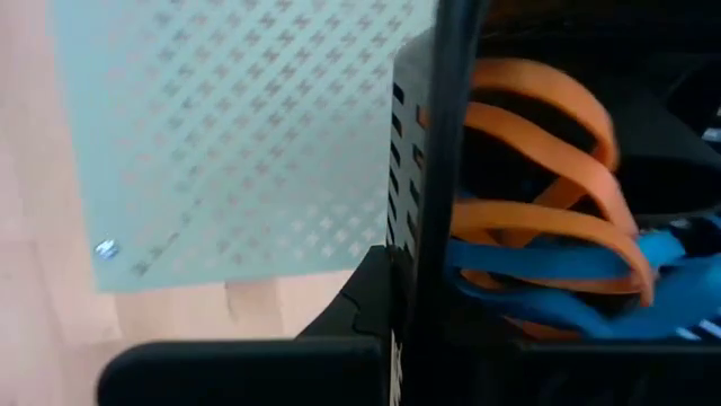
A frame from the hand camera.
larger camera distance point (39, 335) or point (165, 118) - point (39, 335)
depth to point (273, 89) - 184 mm
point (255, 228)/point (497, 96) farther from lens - point (255, 228)
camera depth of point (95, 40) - 165 mm
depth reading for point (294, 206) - 196 mm
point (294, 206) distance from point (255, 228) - 24 mm
